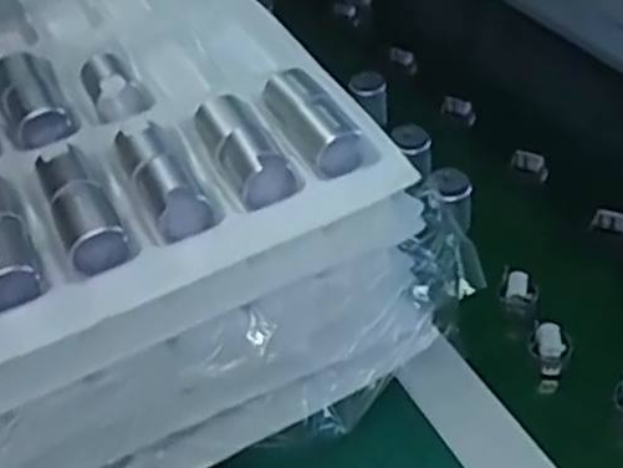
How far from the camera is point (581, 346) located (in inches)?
20.48

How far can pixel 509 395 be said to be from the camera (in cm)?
50.5

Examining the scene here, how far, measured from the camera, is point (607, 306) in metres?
0.541

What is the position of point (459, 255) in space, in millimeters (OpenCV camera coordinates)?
(79, 12, 453)

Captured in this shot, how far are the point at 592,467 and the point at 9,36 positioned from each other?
44.9cm

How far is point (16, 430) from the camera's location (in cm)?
39.2

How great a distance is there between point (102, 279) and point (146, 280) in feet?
0.067

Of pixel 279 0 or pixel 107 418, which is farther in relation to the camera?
pixel 279 0

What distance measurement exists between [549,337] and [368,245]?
141 millimetres

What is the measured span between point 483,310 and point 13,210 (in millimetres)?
284

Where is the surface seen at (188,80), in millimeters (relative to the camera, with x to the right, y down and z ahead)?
(-75, -93, 517)

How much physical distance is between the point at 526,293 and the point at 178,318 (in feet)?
0.789

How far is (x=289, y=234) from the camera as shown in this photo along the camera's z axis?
1.361ft

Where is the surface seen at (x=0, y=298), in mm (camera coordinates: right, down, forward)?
(-142, 29, 389)

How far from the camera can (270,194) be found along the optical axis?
428mm

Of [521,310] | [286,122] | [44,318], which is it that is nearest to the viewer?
[44,318]

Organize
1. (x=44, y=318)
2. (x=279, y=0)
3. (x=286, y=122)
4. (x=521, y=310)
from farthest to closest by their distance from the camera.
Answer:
1. (x=279, y=0)
2. (x=521, y=310)
3. (x=286, y=122)
4. (x=44, y=318)

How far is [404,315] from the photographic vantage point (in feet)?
1.517

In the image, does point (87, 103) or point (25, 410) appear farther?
point (87, 103)

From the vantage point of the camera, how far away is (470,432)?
18.56 inches

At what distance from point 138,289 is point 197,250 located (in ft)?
0.105

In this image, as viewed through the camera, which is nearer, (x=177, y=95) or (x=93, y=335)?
(x=93, y=335)

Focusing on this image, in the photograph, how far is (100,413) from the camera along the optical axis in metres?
0.413
